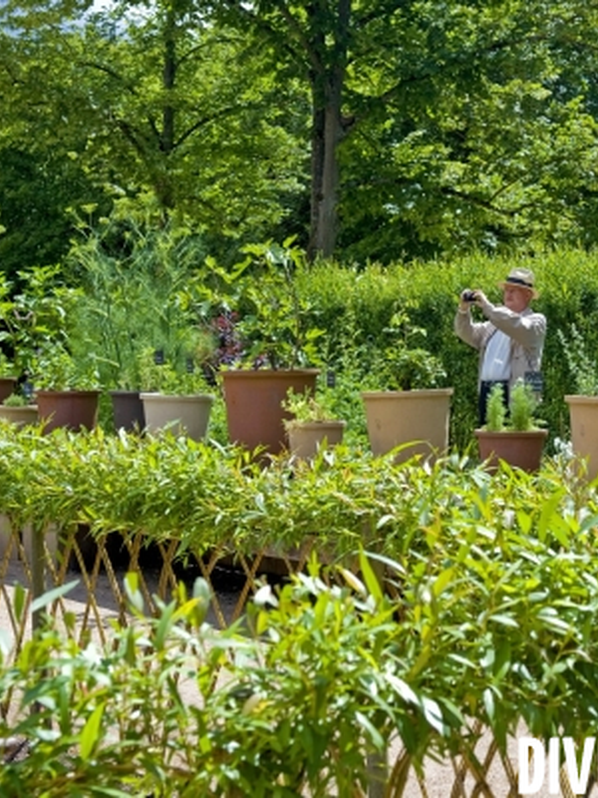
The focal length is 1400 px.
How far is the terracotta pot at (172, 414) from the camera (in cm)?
620.7
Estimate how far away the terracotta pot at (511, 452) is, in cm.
504.3
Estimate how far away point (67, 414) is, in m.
6.762
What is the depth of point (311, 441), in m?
5.473
